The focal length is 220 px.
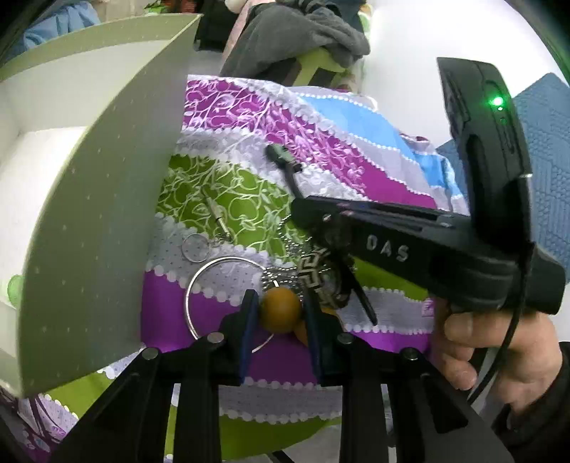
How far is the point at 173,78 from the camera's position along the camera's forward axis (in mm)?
78

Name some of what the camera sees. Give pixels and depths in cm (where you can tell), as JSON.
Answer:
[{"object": "orange gourd pendant", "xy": [280, 310], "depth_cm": 11.1}, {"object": "open pale green box", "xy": [89, 221]}, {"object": "metal pin", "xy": [222, 224], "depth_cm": 15.1}, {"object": "patterned black-and-white bangle", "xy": [314, 270]}, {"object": "silver hoop", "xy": [200, 281]}, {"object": "striped floral cloth", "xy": [249, 114], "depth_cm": 19.4}]

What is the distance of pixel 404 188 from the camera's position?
0.944 feet

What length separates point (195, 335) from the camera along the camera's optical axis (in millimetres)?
117

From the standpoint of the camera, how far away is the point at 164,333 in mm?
110

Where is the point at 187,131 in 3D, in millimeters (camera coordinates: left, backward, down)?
(84, -168, -97)

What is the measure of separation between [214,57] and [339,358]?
1.525 m

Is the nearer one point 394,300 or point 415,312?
point 394,300

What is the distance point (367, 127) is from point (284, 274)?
27.6cm

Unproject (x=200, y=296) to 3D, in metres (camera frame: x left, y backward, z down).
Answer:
(0.050, -0.129, 0.036)

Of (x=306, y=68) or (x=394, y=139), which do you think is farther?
(x=306, y=68)

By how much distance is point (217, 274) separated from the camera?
0.453ft

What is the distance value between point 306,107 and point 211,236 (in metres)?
0.186

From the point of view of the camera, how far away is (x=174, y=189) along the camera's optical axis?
14.6cm

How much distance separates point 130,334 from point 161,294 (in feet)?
0.120

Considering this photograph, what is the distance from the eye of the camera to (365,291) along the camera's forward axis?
0.185 meters

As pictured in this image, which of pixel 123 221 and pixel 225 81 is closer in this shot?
pixel 123 221

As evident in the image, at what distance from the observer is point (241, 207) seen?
15.5 cm
